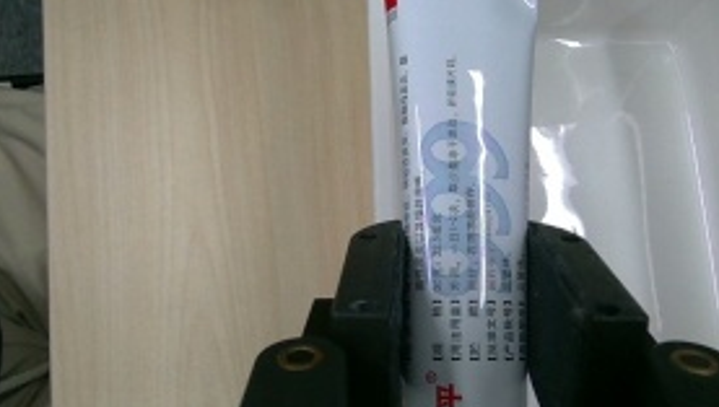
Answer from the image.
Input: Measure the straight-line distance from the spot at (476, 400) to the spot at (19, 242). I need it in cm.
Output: 36.1 cm.
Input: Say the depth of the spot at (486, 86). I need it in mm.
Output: 91 mm.
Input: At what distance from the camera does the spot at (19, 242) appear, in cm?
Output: 36.5 cm.
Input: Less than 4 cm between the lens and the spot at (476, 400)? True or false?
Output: False.
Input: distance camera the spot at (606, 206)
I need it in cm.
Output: 27.7 cm.
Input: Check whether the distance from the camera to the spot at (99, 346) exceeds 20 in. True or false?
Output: False.
